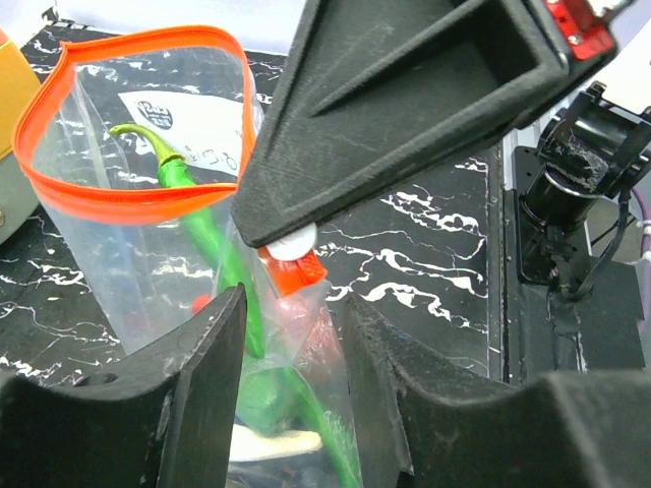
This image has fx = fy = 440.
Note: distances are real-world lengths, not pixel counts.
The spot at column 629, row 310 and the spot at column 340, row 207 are 43 cm apart.
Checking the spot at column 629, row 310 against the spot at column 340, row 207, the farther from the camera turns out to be the spot at column 629, row 310.
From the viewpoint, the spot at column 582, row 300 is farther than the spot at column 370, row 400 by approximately 33 cm.
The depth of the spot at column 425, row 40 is 10 cm.
